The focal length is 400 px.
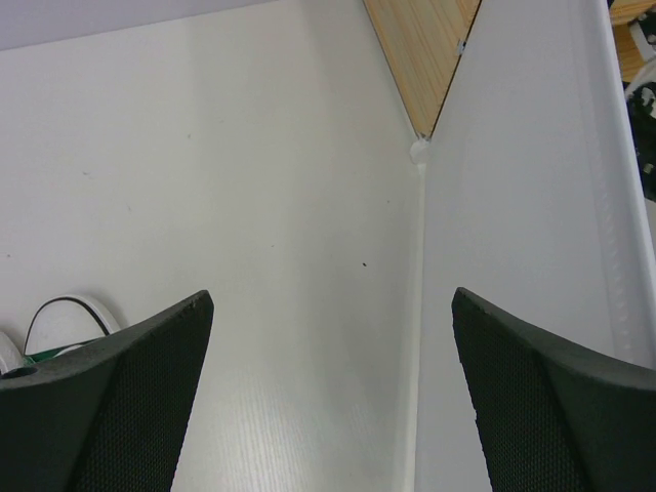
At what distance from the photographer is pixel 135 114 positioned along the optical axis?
0.508 m

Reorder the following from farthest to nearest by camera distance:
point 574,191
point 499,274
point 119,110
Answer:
point 119,110
point 499,274
point 574,191

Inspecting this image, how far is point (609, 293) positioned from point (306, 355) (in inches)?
12.54

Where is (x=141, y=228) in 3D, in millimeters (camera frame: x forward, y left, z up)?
(455, 218, 22)

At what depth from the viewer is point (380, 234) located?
45.5 centimetres

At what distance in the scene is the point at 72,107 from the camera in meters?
0.511

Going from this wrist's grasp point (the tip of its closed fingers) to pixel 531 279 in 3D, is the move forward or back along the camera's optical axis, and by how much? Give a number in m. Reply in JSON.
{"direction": "forward", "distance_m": 0.035}

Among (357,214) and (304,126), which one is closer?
(357,214)

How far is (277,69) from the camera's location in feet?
1.755

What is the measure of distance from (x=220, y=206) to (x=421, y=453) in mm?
330

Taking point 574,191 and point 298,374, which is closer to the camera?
point 574,191

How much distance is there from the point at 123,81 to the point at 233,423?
17.75 inches

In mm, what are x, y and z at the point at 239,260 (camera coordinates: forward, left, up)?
(443, 104, -14)

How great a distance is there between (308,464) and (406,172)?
0.332 meters

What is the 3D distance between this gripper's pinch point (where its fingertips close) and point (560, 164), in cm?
11.3

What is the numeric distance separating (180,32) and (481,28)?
434 millimetres

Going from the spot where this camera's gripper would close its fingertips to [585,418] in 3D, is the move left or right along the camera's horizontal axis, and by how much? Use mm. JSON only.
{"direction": "right", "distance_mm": 46}

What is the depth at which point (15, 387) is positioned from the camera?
61 millimetres

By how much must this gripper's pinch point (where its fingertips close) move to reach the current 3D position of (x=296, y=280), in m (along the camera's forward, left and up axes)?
(0.287, 0.039, -0.017)

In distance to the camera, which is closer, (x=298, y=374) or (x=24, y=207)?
(x=298, y=374)

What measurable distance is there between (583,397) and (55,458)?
0.092m

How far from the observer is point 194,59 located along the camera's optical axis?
53.8 cm

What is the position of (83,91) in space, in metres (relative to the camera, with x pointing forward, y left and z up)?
(0.519, 0.327, 0.203)

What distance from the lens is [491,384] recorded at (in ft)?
0.368

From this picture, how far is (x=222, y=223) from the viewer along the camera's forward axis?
458 millimetres

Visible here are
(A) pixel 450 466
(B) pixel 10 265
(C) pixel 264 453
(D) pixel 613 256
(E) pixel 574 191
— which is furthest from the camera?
(B) pixel 10 265

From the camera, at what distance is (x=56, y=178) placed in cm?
47.6
